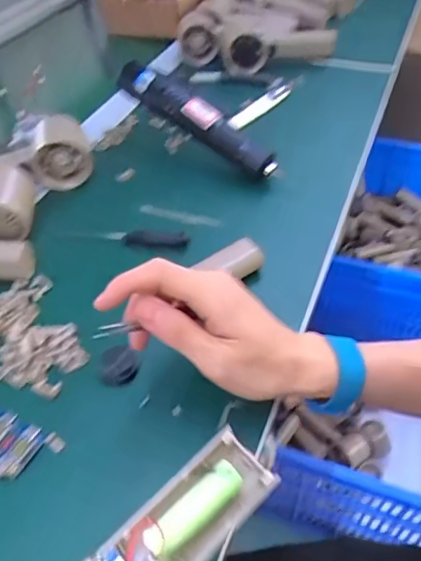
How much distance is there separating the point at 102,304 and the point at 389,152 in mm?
1092

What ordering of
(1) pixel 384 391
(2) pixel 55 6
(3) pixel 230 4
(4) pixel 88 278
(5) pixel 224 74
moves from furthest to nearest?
(2) pixel 55 6 > (3) pixel 230 4 > (5) pixel 224 74 > (4) pixel 88 278 > (1) pixel 384 391

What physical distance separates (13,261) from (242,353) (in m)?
0.232

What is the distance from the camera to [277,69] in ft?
2.162

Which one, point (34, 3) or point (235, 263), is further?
point (34, 3)

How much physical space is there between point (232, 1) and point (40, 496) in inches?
27.92

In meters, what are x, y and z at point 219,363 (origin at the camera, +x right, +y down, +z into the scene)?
(0.005, 0.049, 0.284)

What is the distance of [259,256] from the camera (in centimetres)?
40.9

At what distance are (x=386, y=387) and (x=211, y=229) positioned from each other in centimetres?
21.3

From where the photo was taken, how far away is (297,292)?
66.6 centimetres

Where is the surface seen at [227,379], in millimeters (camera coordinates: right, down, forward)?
(10, 59, 290)

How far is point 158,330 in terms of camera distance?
284mm

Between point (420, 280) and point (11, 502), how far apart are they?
800 mm

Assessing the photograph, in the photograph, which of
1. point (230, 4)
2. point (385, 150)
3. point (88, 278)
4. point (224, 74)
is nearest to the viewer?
point (88, 278)

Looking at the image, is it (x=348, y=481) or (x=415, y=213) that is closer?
(x=348, y=481)

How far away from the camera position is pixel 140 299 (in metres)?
0.283

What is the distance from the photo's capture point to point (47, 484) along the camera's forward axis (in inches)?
13.31

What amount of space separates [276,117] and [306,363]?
0.568 metres

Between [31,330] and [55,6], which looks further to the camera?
[55,6]

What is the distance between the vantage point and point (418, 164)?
3.980 feet

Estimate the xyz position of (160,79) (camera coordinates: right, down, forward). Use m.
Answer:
(-0.054, -0.217, 0.523)

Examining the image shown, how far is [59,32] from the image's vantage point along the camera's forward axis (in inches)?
39.70

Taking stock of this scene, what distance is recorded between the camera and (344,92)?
2.455 ft
